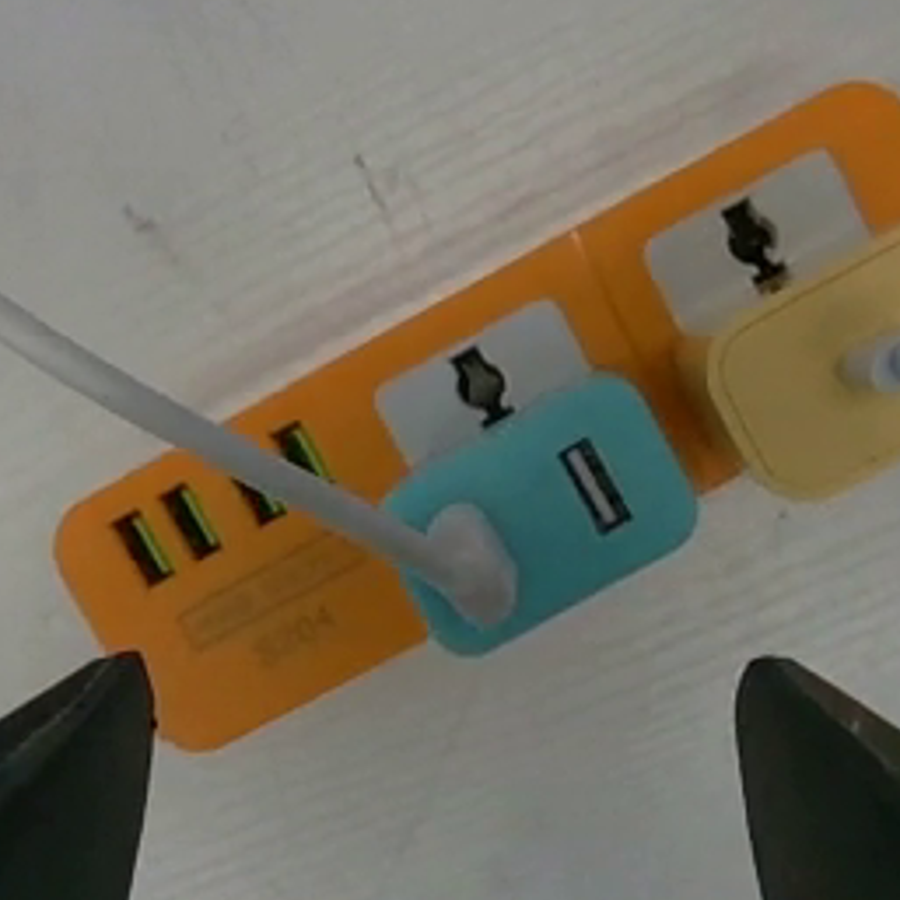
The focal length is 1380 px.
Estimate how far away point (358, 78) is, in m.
0.247
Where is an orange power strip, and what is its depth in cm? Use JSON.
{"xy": [253, 611], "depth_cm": 23.1}
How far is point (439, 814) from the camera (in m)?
0.266
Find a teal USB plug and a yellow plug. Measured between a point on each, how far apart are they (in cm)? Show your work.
Teal USB plug: pixel (579, 485), depth ≈ 17.8 cm
Yellow plug: pixel (814, 432), depth ≈ 18.0 cm
Offset in the image plane ≈ 3.2 cm
Depth offset = 18.0 − 17.8 = 0.2 cm
Total distance = √(offset in the image plane² + depth offset²) = √(3.2² + 0.2²) = 3.2 cm
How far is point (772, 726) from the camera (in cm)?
13.5
